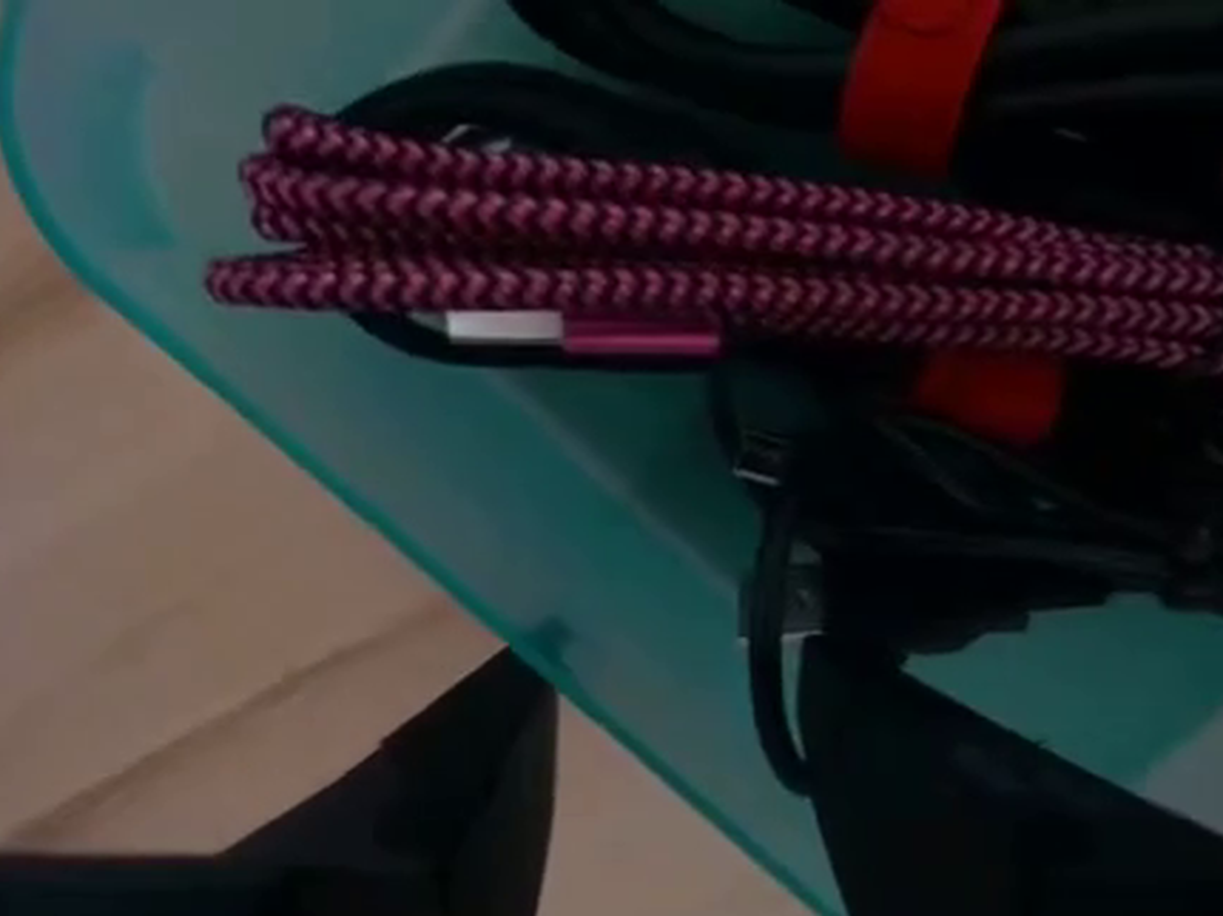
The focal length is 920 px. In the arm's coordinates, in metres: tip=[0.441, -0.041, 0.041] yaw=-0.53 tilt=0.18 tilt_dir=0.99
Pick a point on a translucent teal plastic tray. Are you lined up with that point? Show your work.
Translucent teal plastic tray: at (538, 482)
Going straight down, the gripper lands at: (665, 586)
Offset right in the image ~ -0.021 m
Offset up in the image ~ 0.019 m
Image right, in the arm's axes = (cos(yaw), sin(yaw)) = (cos(-0.53), sin(-0.53)) = (0.863, -0.506)
Image up, in the arm's axes = (-sin(yaw), cos(yaw)) = (0.506, 0.863)
Move = offset right * image right + offset up * image up = -0.021 * (0.863, -0.506) + 0.019 * (0.506, 0.863) = (-0.009, 0.027) m
Goal = tip + move = (0.441, -0.041) + (-0.009, 0.027) = (0.432, -0.014) m
Length of the move = sqrt((-0.009)**2 + 0.027**2) = 0.028 m
Lined up (within 0.02 m)? 0.028 >= 0.02, so no
